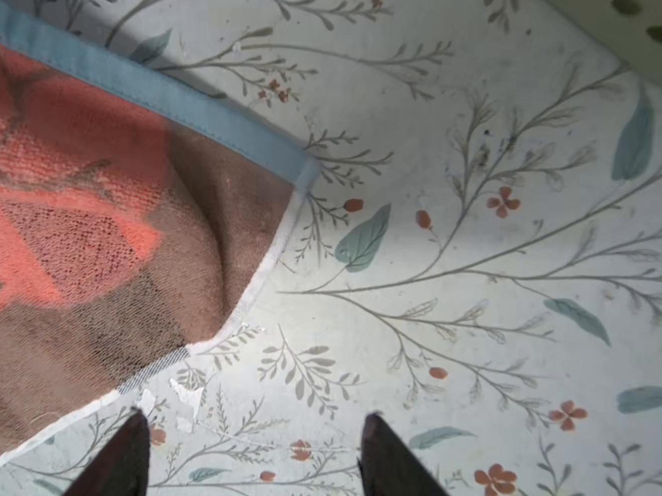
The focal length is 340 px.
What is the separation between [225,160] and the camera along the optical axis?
0.147m

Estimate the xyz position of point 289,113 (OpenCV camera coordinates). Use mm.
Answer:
(-19, -55, 147)

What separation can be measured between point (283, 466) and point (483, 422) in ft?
0.341

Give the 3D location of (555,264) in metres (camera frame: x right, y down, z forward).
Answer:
(0.094, 0.006, 0.174)

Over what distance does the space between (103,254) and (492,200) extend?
0.181 m

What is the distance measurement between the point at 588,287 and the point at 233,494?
20.1cm

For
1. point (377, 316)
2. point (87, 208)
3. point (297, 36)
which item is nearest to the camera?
point (87, 208)

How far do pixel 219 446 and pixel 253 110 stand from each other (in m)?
0.166

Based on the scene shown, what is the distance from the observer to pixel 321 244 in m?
0.161

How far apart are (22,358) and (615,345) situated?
29.4cm

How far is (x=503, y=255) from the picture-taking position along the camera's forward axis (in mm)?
171

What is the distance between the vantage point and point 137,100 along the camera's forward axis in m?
0.135

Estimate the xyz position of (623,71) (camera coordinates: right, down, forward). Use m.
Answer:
(0.109, -0.064, 0.158)

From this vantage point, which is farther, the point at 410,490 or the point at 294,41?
the point at 294,41

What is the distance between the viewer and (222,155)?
0.482 feet

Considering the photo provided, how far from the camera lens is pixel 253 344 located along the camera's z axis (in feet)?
0.556

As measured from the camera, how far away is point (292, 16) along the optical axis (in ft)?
0.454

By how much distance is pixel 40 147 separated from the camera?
98 millimetres

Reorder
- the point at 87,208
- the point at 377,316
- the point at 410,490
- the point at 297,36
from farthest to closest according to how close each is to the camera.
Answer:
the point at 377,316, the point at 297,36, the point at 87,208, the point at 410,490

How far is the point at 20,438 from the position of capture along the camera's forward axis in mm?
168

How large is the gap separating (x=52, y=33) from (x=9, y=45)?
0.057 feet

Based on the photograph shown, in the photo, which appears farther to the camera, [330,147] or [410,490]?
[330,147]
